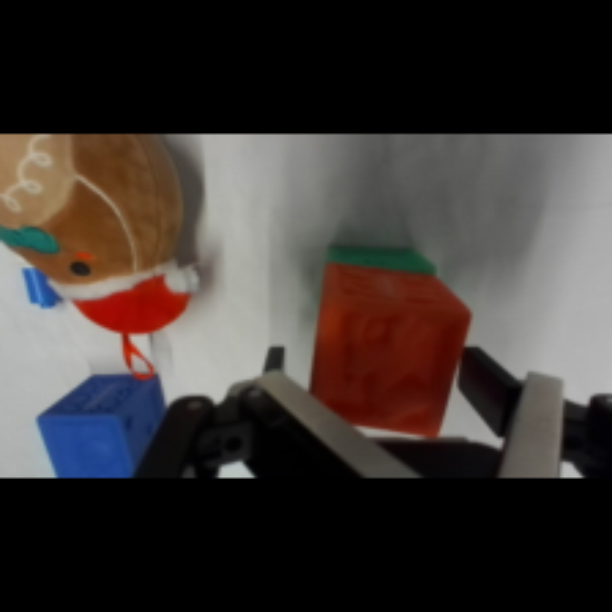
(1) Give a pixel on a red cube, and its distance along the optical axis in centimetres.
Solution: (389, 348), 11.9 cm
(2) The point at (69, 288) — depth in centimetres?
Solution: 16.6 cm
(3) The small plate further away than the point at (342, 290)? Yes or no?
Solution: There isn't a small plate in this view.
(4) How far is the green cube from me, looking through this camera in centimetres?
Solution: 18.1 cm
